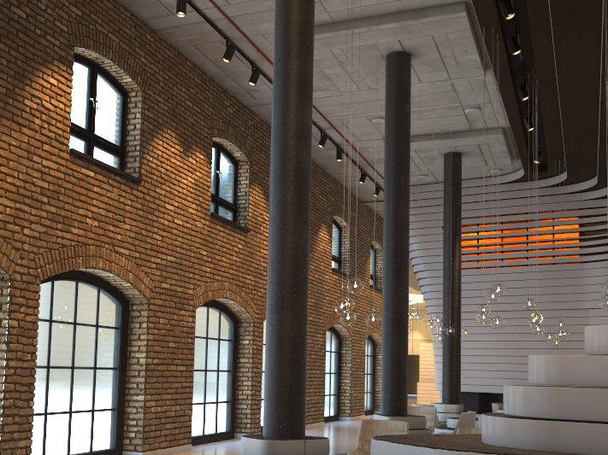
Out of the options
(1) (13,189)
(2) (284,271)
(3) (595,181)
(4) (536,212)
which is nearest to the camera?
(2) (284,271)

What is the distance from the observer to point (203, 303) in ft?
39.8

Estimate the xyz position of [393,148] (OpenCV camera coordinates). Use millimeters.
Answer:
(1288, -1122, 11207)

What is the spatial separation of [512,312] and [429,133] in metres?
5.32

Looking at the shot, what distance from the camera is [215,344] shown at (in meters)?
13.3

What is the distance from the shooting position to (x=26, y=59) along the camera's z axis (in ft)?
27.5

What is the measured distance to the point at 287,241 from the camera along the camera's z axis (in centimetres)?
671

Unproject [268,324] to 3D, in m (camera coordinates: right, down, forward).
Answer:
(-0.32, 0.87, 6.67)

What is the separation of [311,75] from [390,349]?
4.86m

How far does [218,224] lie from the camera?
12.8 meters

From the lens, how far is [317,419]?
17.3m

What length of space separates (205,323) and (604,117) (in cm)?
745

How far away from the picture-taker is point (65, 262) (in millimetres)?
8781

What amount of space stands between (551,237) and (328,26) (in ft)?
35.9

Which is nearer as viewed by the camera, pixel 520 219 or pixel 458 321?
pixel 458 321

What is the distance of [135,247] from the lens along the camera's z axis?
1028 centimetres

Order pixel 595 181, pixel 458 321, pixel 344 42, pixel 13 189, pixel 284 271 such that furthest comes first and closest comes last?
pixel 595 181 > pixel 458 321 > pixel 344 42 > pixel 13 189 > pixel 284 271

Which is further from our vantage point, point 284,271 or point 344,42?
point 344,42

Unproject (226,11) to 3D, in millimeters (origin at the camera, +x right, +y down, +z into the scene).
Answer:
(-1069, -2922, 10543)

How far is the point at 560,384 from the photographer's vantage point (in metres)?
4.26

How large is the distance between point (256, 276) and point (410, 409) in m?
3.78

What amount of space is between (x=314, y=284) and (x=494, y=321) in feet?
25.9

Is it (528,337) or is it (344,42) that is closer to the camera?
(344,42)
